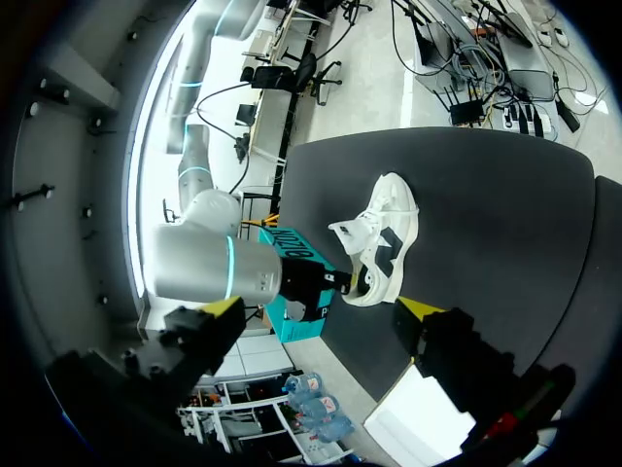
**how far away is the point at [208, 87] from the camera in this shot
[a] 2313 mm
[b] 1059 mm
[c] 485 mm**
a

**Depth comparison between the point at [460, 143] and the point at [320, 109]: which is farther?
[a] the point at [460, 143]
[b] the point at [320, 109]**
b

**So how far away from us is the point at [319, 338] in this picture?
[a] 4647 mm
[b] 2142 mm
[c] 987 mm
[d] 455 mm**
b

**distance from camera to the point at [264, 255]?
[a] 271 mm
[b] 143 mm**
a

